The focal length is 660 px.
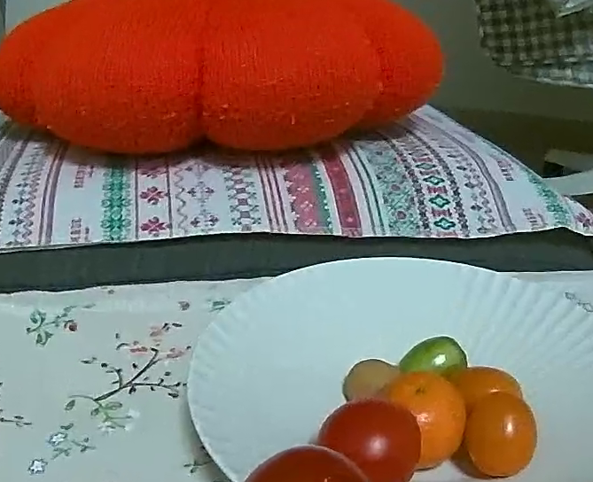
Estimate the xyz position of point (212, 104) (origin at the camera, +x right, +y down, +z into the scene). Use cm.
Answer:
(-5.3, -8.8, 41.2)

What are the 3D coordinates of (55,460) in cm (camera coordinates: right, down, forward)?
(-10.8, 9.4, 26.8)

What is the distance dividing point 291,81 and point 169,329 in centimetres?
17.3

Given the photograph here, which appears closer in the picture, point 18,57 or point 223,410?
point 223,410

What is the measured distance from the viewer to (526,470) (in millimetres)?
262

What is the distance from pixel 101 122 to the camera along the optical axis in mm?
418

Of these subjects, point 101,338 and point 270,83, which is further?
point 270,83

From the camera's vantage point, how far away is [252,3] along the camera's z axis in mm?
446

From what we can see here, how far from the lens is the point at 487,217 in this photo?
45.7cm

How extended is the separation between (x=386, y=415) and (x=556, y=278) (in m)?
0.270

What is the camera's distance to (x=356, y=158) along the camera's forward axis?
0.476 meters

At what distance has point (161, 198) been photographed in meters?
0.424

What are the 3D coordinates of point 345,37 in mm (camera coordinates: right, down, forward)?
(32, -139, 436)

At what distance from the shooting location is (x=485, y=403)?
0.859 ft

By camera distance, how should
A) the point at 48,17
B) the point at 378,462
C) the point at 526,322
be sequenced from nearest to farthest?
the point at 378,462 < the point at 526,322 < the point at 48,17

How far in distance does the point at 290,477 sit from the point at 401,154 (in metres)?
0.380

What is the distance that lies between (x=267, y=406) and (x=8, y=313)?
17.0cm

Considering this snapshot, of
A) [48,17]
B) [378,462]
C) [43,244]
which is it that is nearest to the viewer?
[378,462]

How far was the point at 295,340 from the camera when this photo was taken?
1.063 ft

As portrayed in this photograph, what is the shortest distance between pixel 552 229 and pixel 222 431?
1.005 feet

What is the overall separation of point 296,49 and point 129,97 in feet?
0.362

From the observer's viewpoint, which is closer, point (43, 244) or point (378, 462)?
point (378, 462)

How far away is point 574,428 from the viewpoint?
10.76 inches
